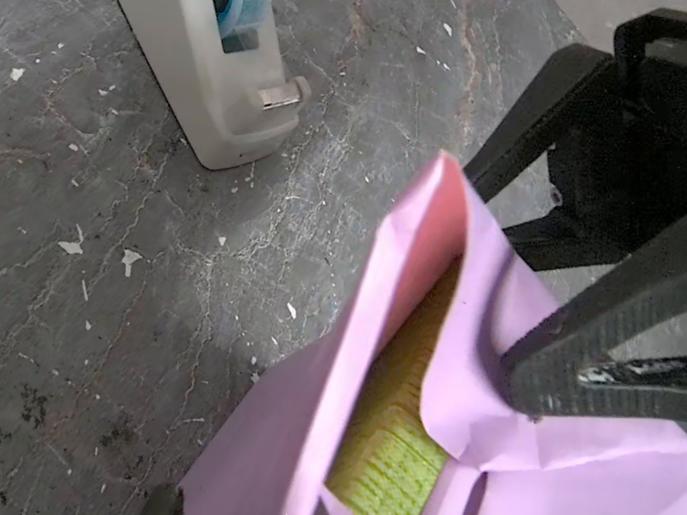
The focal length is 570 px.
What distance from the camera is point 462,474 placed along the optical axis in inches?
4.84

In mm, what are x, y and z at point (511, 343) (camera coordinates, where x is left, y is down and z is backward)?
(-36, 17, -142)

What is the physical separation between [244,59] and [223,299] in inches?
4.14

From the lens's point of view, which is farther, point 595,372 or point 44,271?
point 44,271

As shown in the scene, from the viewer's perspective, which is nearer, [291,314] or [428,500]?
[428,500]

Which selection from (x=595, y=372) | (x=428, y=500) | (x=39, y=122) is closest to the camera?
(x=428, y=500)

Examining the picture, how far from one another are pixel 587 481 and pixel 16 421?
0.169 metres

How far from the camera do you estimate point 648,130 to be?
0.598ft

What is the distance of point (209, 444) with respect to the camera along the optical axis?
0.224m

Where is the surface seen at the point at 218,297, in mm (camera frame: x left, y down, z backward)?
(57, 16, -248)

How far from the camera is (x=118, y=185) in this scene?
0.760 feet

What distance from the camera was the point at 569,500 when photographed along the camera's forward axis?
0.141m

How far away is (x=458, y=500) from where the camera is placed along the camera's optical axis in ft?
0.397

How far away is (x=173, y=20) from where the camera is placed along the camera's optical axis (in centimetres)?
24.0

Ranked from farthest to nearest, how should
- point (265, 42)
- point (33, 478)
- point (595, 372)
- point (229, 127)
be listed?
point (265, 42) → point (229, 127) → point (33, 478) → point (595, 372)

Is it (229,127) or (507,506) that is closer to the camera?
(507,506)

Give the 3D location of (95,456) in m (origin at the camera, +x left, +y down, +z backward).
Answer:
(0.089, 0.066, -0.197)

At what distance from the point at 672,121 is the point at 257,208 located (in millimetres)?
167

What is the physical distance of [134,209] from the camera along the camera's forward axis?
23.4 cm

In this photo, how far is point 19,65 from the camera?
21.7 centimetres

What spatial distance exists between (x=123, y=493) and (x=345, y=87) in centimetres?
24.2

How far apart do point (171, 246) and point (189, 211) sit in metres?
0.019

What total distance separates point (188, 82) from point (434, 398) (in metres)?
0.182
